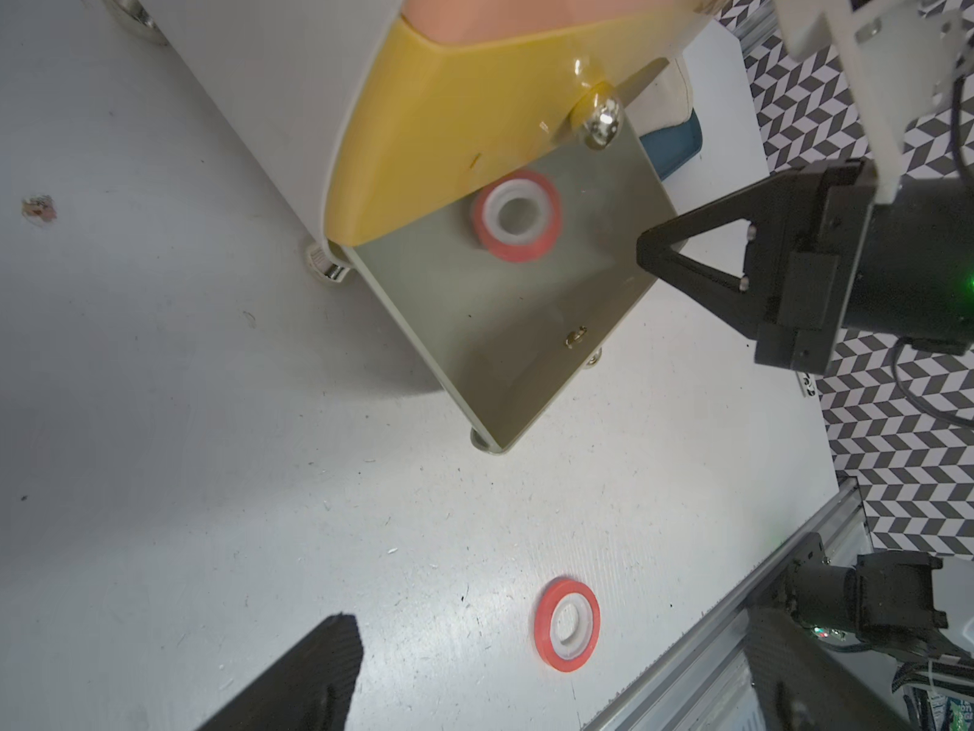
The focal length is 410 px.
Question: Figure out the three-component gripper-frame offset to the open drawer at (483, 329).
Answer: You'd move 2.9 cm to the left, 0.1 cm up and 18.8 cm forward.

